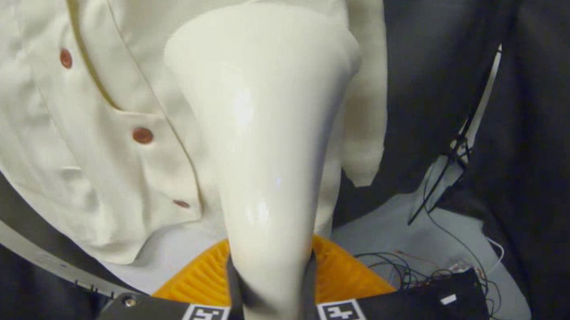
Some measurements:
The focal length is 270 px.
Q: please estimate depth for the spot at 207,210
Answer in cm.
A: 23.0 cm, roughly.
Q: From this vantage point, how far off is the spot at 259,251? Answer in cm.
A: It's about 10.5 cm away.
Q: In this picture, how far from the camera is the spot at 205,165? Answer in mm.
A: 200 mm, roughly.
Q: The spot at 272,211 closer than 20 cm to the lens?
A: yep
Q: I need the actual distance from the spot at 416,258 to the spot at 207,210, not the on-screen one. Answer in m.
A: ~1.302 m
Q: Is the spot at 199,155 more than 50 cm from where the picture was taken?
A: nope
